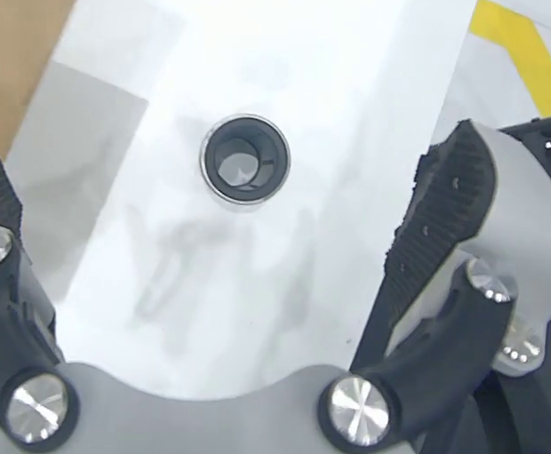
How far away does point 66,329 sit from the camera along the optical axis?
304 millimetres

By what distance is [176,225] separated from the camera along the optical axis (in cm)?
30.6

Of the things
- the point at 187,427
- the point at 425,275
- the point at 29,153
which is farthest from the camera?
the point at 29,153

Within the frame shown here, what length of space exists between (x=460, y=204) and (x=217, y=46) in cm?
25.3

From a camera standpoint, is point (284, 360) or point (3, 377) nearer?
point (3, 377)

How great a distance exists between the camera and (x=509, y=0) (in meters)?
1.006

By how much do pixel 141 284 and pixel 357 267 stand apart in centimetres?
15.5

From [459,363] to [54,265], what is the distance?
0.946 ft

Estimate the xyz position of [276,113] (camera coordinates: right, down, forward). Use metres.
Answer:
(0.001, -0.082, 0.306)

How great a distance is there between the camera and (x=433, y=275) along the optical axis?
0.292ft

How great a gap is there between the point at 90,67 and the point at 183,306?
186 mm

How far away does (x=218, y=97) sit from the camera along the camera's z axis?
298 mm

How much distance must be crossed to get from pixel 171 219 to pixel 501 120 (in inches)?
37.90

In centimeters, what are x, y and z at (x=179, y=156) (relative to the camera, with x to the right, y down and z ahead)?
(-6.9, -4.9, 30.0)

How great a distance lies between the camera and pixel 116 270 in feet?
0.996

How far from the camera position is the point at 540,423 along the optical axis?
0.085 meters

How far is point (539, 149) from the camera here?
0.564 m

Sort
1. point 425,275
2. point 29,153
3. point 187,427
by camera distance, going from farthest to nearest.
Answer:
point 29,153, point 425,275, point 187,427

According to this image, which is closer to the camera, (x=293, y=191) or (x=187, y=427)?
(x=187, y=427)

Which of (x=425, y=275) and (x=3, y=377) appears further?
(x=425, y=275)

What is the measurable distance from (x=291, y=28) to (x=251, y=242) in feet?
0.531

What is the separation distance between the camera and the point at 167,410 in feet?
0.212

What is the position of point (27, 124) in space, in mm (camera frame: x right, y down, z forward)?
(-179, -70, 281)
